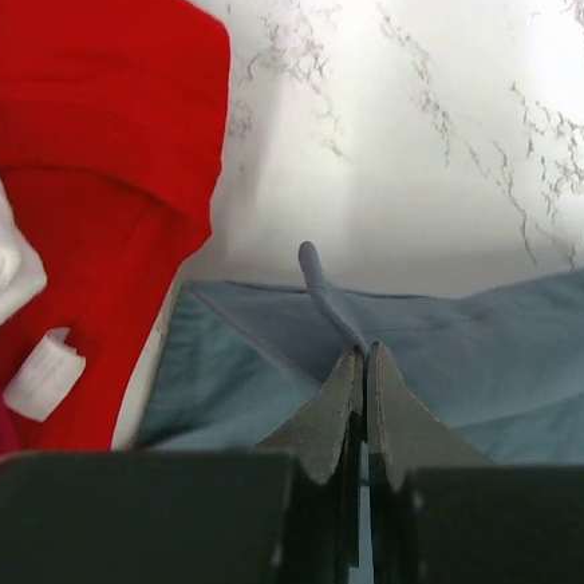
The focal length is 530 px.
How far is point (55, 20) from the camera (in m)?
0.167
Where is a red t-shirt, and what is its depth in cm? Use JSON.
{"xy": [91, 75], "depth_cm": 17.0}
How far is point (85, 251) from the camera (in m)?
0.174
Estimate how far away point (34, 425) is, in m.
0.170
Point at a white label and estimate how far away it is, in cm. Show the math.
Location: (52, 367)
Edge pixels: (20, 413), (69, 346)
Apparent size = sqrt((69 - 20)^2 + (413 - 346)^2) = 83 px
True size ≈ 2.7 cm
Depth = focal length * true size / apparent size = 530 * 2.7 / 83 = 17.2 cm
